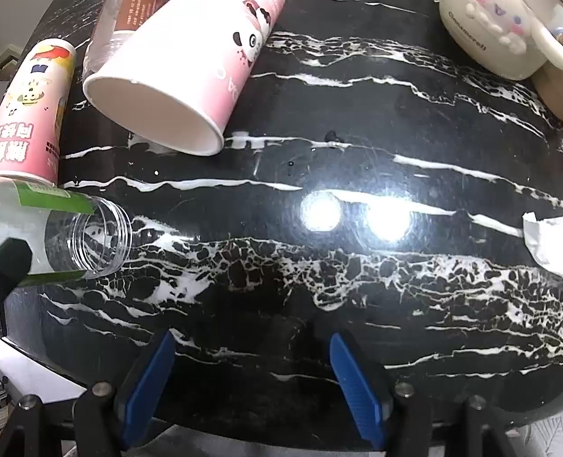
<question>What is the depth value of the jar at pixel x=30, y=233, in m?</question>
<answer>approx. 0.082 m</answer>
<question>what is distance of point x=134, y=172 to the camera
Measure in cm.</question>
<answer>approx. 18.3 cm</answer>
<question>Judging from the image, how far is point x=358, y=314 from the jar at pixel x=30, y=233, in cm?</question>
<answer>approx. 18.3 cm</answer>
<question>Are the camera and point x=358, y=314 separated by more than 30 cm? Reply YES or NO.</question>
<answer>NO</answer>
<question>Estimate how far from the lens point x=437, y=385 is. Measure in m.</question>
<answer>approx. 0.149 m</answer>
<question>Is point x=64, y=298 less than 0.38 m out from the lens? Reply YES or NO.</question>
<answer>YES</answer>
